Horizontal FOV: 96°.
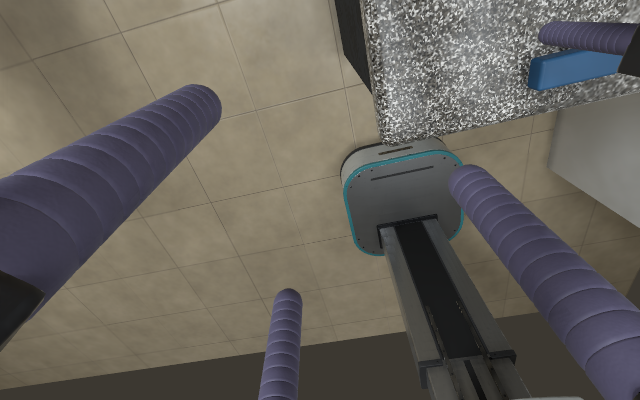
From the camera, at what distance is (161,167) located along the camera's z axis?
67mm

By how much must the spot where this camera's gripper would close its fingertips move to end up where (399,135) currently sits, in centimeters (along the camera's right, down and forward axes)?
(10.5, -8.7, 23.9)

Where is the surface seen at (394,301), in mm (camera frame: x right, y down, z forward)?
(508, 692, 1965)

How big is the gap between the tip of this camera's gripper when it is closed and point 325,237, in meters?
1.534

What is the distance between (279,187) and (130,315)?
1.531 m

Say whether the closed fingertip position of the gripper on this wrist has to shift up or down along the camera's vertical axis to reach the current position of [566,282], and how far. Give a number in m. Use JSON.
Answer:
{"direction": "down", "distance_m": 0.018}

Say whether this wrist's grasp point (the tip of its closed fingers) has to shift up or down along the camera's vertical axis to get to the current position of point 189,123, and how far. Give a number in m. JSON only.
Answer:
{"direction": "up", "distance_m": 0.024}

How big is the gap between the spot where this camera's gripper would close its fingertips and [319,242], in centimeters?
155.8

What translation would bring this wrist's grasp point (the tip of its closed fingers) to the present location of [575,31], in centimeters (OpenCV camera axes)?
(17.9, -12.0, 6.1)

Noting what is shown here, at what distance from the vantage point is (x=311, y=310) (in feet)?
6.600

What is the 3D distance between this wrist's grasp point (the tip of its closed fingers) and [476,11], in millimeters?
310

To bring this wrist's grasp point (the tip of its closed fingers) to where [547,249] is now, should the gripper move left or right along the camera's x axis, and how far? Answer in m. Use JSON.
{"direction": "right", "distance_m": 0.062}

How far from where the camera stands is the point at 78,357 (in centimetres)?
231.2

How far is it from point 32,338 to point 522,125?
349.1 cm

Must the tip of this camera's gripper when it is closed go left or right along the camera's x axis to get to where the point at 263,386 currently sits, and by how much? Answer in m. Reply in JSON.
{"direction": "left", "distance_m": 0.025}

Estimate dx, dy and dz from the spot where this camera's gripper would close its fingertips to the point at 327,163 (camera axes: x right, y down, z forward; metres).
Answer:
(0.036, -0.180, 1.269)

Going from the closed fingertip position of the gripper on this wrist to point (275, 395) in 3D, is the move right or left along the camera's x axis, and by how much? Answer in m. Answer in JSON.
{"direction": "left", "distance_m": 0.019}

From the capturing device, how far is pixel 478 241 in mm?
1682

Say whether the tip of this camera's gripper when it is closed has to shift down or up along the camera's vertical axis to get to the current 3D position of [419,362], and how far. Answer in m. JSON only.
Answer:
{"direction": "down", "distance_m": 0.437}

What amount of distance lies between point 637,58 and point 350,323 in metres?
2.166
